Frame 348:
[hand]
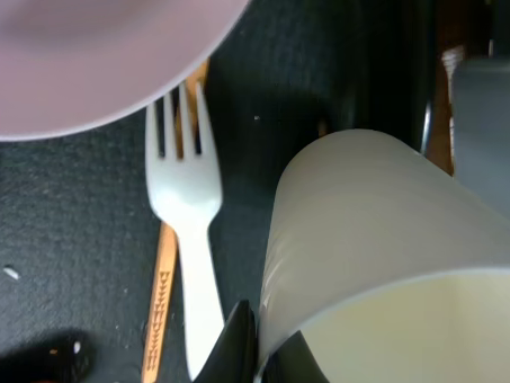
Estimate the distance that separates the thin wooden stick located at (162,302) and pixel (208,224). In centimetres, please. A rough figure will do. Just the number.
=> 5
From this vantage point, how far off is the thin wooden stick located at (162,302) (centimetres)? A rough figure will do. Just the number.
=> 17
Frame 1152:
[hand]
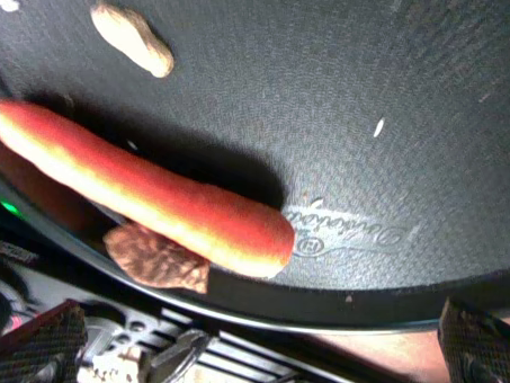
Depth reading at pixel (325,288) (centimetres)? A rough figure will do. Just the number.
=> 23
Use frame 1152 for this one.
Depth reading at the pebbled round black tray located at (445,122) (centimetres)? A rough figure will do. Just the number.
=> 15
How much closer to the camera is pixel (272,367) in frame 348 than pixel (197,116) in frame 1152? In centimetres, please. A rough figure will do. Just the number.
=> 9
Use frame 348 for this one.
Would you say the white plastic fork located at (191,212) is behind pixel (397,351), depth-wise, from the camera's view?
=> yes
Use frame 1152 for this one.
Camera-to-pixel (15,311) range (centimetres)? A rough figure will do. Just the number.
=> 20
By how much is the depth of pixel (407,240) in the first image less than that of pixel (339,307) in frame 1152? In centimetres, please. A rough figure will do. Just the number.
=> 16
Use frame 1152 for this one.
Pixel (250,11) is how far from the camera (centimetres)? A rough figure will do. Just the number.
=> 12
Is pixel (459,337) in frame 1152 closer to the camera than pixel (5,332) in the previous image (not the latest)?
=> yes
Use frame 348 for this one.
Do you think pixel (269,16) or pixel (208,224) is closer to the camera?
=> pixel (269,16)
